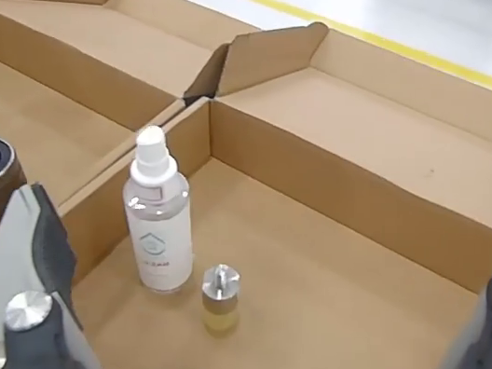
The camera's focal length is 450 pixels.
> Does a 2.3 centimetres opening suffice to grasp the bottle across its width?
No.
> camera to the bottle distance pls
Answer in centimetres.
27.9 centimetres.
